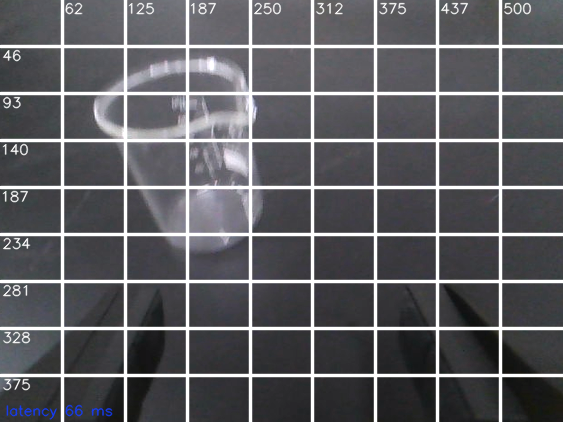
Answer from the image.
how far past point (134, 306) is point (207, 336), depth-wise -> 81 mm behind.
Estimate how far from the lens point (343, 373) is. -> I'd say 169 mm.
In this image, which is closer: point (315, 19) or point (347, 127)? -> Point (347, 127) is closer to the camera.
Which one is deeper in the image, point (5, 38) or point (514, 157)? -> Point (5, 38) is the more distant one.
